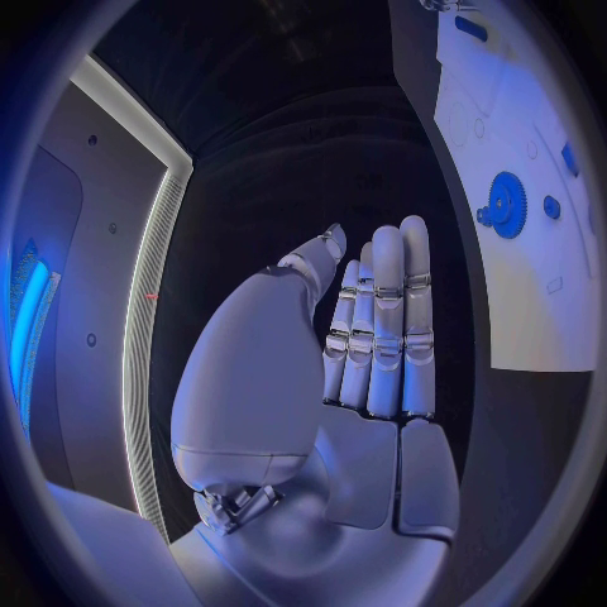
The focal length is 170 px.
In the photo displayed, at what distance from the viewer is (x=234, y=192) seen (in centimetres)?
87.9

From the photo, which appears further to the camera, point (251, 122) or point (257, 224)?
point (251, 122)

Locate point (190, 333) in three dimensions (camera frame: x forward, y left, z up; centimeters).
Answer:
(83.4, 65.1, -13.0)

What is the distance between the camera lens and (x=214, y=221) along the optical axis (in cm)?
91.1

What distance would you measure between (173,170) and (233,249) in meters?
1.313

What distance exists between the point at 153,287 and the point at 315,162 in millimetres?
1345

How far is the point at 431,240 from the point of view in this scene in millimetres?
451

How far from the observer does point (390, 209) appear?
0.519 m

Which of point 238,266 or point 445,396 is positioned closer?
point 445,396

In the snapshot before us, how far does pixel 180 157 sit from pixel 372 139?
1.824 m

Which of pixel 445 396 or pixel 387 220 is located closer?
pixel 445 396

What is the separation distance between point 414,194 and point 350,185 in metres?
0.240

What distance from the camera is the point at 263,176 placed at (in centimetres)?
79.9

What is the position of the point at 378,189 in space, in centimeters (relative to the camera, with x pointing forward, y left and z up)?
(54.6, -26.8, 34.0)

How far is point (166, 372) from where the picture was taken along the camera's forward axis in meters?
0.897

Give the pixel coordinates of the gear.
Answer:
(505, 204)

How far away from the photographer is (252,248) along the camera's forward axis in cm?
73.3

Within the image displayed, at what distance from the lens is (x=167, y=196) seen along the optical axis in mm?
1145
